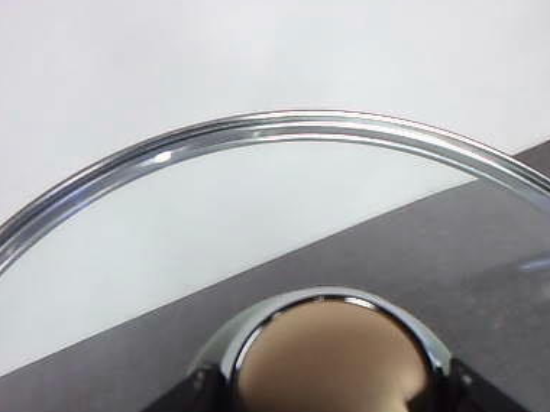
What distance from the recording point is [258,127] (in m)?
0.207

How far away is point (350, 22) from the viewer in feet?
2.249

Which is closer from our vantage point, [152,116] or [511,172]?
[511,172]

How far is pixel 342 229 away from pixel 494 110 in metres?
0.247

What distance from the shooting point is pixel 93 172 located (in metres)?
0.201

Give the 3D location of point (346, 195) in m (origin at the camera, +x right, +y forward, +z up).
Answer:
(0.075, 0.686, 0.011)

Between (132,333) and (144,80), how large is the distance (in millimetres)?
259

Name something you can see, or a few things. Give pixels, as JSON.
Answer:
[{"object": "glass lid", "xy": [291, 127]}]

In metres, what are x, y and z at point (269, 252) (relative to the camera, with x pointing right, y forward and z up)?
(-0.005, 0.699, -0.049)

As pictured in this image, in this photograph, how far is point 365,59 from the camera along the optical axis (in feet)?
2.313

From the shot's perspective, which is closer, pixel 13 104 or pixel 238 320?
pixel 238 320

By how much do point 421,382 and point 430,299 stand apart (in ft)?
1.652

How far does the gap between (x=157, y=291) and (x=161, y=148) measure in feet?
1.650

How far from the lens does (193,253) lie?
680 mm

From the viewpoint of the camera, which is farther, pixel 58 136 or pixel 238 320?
pixel 58 136

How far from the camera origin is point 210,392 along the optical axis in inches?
4.52

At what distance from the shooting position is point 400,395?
0.116 metres

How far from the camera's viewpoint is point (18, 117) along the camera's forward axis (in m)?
0.669
